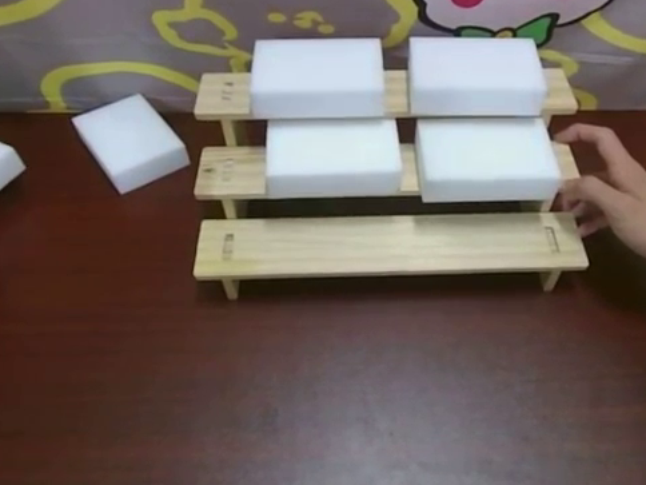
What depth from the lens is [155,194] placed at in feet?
1.945

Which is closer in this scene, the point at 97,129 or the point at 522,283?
the point at 522,283

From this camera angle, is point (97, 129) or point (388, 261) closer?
point (388, 261)

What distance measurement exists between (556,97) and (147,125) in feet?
1.253

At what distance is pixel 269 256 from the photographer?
1.619 feet

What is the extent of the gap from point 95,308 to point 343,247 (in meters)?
0.207

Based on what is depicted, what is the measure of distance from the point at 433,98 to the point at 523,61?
78 millimetres

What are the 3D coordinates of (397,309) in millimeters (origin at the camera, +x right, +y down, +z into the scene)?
(60, 58, 514)

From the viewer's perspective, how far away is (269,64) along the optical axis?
470 mm

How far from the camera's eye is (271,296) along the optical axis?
20.72 inches

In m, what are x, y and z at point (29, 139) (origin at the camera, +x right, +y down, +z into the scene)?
(-0.286, -0.113, 0.626)

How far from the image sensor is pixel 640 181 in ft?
1.475

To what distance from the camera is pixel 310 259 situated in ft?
1.611

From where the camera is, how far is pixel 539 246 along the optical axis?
1.594 feet

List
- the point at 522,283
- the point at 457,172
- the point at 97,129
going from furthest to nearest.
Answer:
1. the point at 97,129
2. the point at 522,283
3. the point at 457,172

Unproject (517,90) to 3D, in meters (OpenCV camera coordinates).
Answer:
(0.150, -0.129, 0.465)

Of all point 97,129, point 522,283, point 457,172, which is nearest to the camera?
point 457,172

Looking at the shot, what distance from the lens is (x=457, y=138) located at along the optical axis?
469 mm

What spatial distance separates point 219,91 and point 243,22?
0.089 metres

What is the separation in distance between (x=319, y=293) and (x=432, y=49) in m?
0.235

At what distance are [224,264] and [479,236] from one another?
0.652 feet

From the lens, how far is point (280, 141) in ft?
1.549
